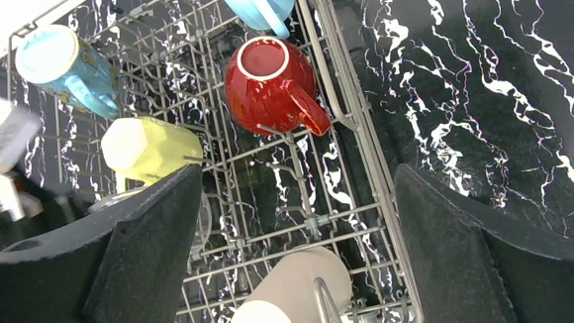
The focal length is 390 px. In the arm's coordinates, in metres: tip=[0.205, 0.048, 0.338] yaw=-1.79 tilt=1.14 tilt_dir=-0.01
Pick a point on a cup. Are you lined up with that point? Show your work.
Cup: pixel (270, 77)
Where the gripper would land if lowered vertically: (425, 199)
Error right in the picture ≈ -0.127 m
Error up in the picture ≈ 0.123 m
Picture right, in the arm's axes = (cos(yaw), sin(yaw)) = (cos(-1.79), sin(-1.79)) = (-0.217, -0.976)
Picture up, in the arm's axes = (-sin(yaw), cos(yaw)) = (0.976, -0.217)
Move = error right × picture right + error up × picture up = -0.127 × (-0.217, -0.976) + 0.123 × (0.976, -0.217) = (0.148, 0.097) m
Goal = tip + move = (0.205, 0.048) + (0.148, 0.097) = (0.353, 0.145) m
Distance to move = √(0.148² + 0.097²) = 0.177 m
Lined up (within 0.02 m)? 0.177 ≥ 0.02, so no
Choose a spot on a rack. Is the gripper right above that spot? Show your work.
Rack: pixel (285, 193)
Where the gripper would land if lowered vertically: (425, 199)
Error right in the picture ≈ -0.178 m
Error up in the picture ≈ 0.012 m
Picture right, in the arm's axes = (cos(yaw), sin(yaw)) = (cos(-1.79), sin(-1.79)) = (-0.217, -0.976)
Picture up, in the arm's axes = (-sin(yaw), cos(yaw)) = (0.976, -0.217)
Move = error right × picture right + error up × picture up = -0.178 × (-0.217, -0.976) + 0.012 × (0.976, -0.217) = (0.050, 0.171) m
Goal = tip + move = (0.205, 0.048) + (0.050, 0.171) = (0.255, 0.219) m
Distance to move = √(0.050² + 0.171²) = 0.178 m
Lined up (within 0.02 m)? 0.178 ≥ 0.02, so no
